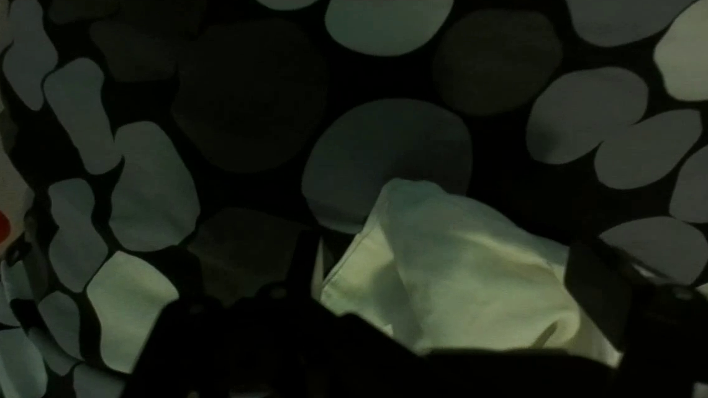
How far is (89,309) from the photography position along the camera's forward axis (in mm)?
312

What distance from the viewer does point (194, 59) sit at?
229 mm

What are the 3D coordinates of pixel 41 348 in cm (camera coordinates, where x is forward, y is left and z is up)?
(35.4, 24.1, -11.6)

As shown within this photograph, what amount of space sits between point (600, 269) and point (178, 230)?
0.695 ft

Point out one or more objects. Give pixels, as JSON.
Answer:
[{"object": "cream towel", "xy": [478, 282]}]

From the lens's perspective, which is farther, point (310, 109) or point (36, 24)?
point (36, 24)

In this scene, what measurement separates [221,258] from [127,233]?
0.065 metres

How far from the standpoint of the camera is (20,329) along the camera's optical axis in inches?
15.49

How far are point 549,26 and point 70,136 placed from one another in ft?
0.990

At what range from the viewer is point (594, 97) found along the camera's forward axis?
207mm

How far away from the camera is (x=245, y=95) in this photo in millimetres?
221

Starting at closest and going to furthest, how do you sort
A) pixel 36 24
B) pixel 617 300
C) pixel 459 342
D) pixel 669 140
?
pixel 617 300 → pixel 459 342 → pixel 669 140 → pixel 36 24

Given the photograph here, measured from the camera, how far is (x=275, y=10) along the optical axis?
208mm

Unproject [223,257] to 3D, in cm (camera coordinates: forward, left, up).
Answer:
(25.6, 7.3, -3.3)

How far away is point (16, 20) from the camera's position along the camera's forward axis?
0.311 meters

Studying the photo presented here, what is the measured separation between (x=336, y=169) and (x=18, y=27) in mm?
261

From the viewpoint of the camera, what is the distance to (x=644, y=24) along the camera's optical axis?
7.41 inches

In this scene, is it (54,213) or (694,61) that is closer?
(694,61)
